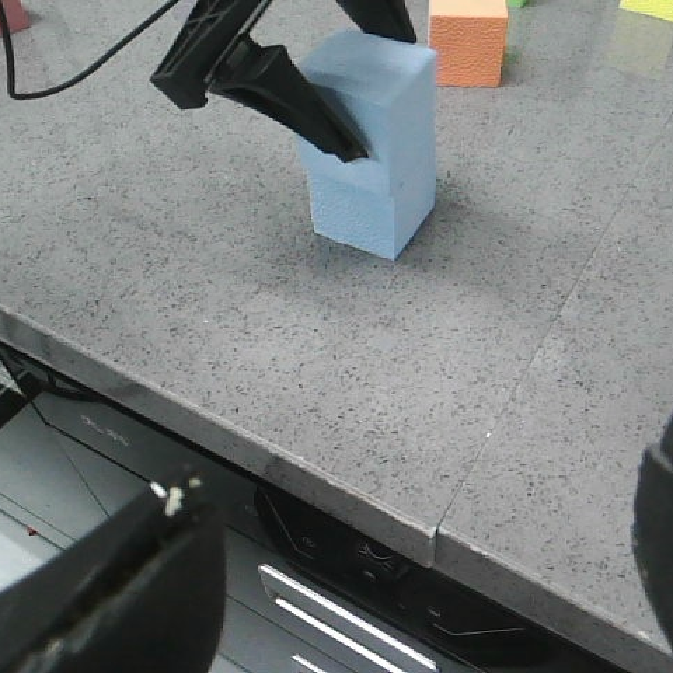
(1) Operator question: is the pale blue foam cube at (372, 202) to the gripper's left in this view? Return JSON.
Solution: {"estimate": true}
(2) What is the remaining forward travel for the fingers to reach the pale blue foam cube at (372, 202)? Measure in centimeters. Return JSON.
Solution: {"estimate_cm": 30.9}
